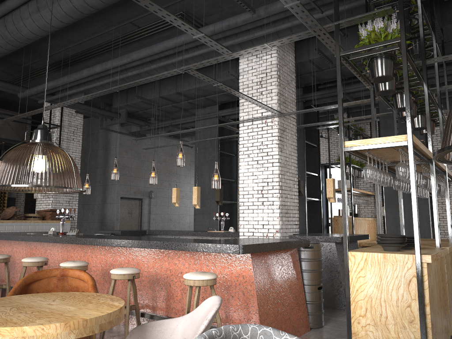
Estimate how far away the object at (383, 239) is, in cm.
353.3
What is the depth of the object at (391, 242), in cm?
352.9
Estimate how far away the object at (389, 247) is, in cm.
352.5
